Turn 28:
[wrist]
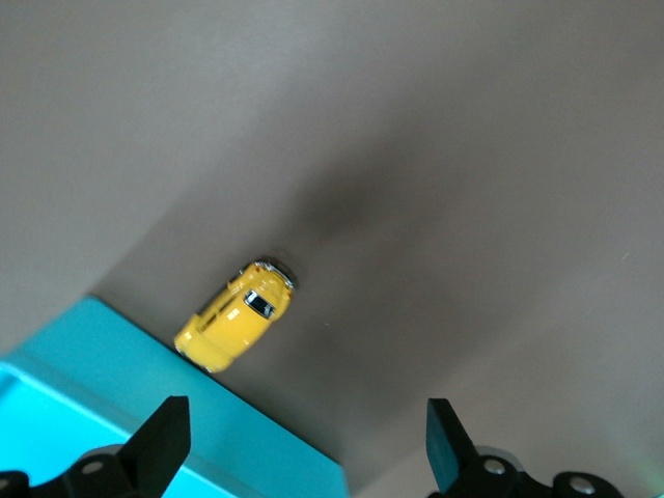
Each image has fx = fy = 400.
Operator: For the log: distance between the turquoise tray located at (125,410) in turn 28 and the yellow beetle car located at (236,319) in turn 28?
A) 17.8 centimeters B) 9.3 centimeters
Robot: B) 9.3 centimeters
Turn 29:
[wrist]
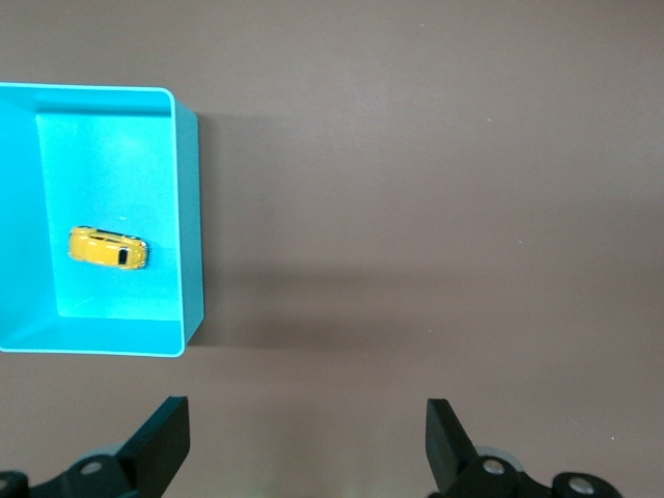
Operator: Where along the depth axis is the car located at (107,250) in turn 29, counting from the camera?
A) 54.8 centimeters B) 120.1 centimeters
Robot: A) 54.8 centimeters
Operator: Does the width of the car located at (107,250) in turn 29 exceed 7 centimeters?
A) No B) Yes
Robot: A) No
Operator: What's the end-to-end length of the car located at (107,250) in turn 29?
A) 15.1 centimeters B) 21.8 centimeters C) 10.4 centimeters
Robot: C) 10.4 centimeters
